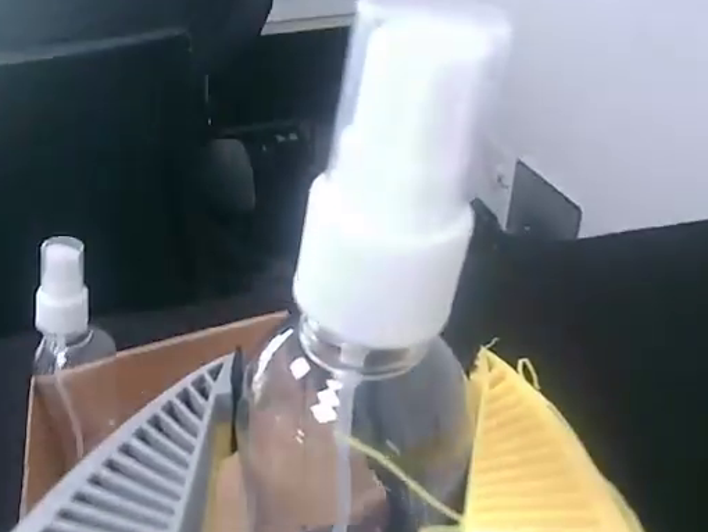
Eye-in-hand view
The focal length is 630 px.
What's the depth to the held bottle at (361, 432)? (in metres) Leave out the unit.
0.105

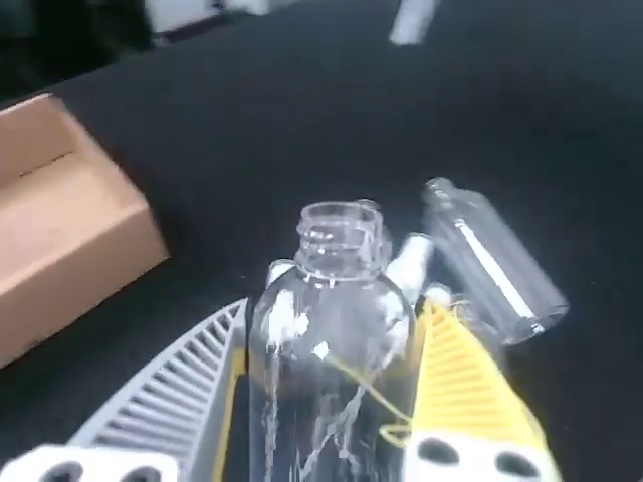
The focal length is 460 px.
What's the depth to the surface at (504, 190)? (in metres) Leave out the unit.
0.347

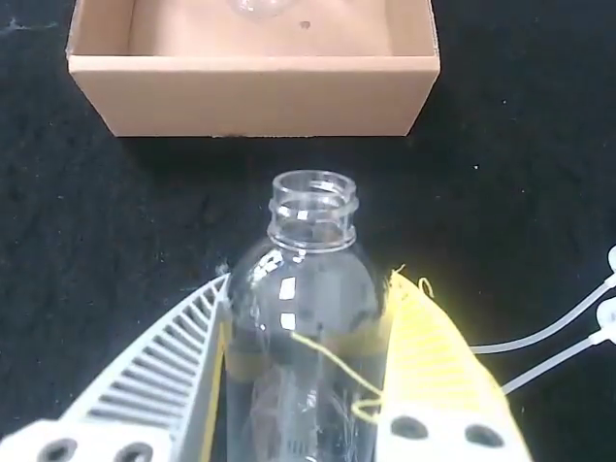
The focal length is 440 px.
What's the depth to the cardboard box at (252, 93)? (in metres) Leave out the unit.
0.204

